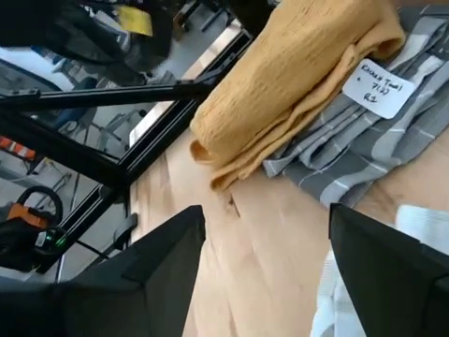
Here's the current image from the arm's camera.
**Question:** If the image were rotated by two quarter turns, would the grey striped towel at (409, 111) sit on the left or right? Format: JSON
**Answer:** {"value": "left"}

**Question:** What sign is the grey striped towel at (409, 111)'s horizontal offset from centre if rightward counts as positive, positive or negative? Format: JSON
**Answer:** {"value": "positive"}

